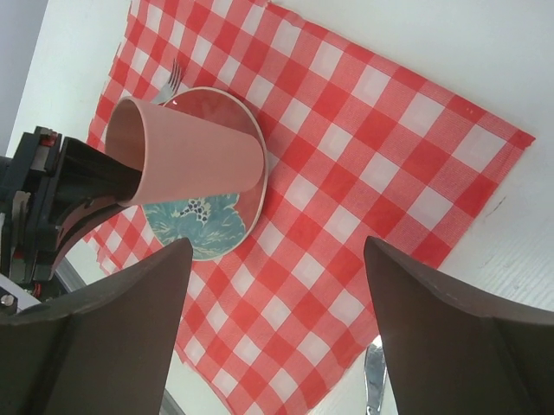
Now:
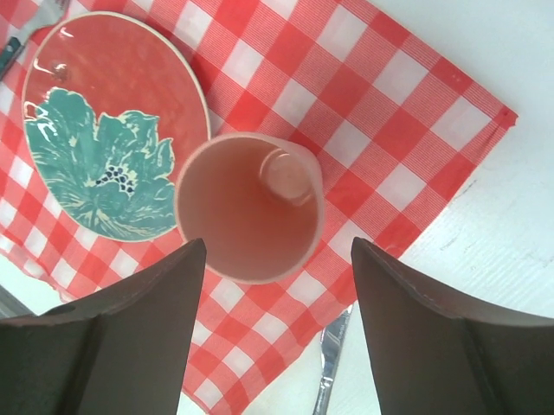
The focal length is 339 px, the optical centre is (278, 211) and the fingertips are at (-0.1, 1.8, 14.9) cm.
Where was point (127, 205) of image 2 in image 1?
[201, 231]
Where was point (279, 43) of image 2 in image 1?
[322, 98]
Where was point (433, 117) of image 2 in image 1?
[453, 144]
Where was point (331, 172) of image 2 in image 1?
[366, 198]
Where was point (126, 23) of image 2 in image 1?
[212, 93]
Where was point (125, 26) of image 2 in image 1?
[211, 95]
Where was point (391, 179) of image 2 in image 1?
[420, 201]
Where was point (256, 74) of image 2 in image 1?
[305, 122]
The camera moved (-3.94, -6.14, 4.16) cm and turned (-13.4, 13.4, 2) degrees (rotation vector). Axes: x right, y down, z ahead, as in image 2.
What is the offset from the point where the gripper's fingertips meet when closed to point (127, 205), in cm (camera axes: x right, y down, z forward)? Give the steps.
In image 1: (201, 231)
Lens distortion: small
With the camera's turn undone = (201, 231) rotated by (13.4, -13.4, -2) degrees = (109, 153)
Shift in y = 153 - 205 = -52 px
Pixels from centre = 153 - 211 = -58 px
Depth = (focal length * move down - pixels from centre * move ahead) / shift = (339 * (-6.14) - (-58) * 4.16) / (-52) = (-2081.46 - (-241.28)) / (-52) = -1840.18 / (-52) = 35.4 cm
Right of the camera = (x - centre x) * depth / focal length = (127 - 278) * 35.4 / 339 = -15.8 cm
Down from the camera = (y - centre y) * depth / focal length = (205 - 211) * 35.4 / 339 = -0.6 cm
From the fingertips = (right, down, depth) - fingertips = (-15.8, -0.6, 35.4) - (-0.1, 1.8, 14.9) = (-15.7, -2.4, 20.5) cm
If I closed now, would that point be between the fingertips? no
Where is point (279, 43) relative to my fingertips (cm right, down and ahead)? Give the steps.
In image 1: (322, 98)
Lens distortion: small
With the camera's turn undone = (322, 98) rotated by (13.4, -13.4, -2) degrees = (237, 0)
Shift in y = 0 - 43 = -43 px
Pixels from centre = 0 - 211 = -211 px
Depth = (focal length * move down - pixels from centre * move ahead) / shift = (339 * (-6.14) - (-211) * 4.16) / (-43) = (-2081.46 - (-877.76)) / (-43) = -1203.7 / (-43) = 28.0 cm
Right of the camera: about 0.1 cm
Down from the camera: about -14.1 cm
From the fingertips = (right, down, depth) - fingertips = (0.1, -14.1, 28.0) - (-0.1, 1.8, 14.9) = (0.2, -15.9, 13.1) cm
If I closed now, would that point be between the fingertips? no
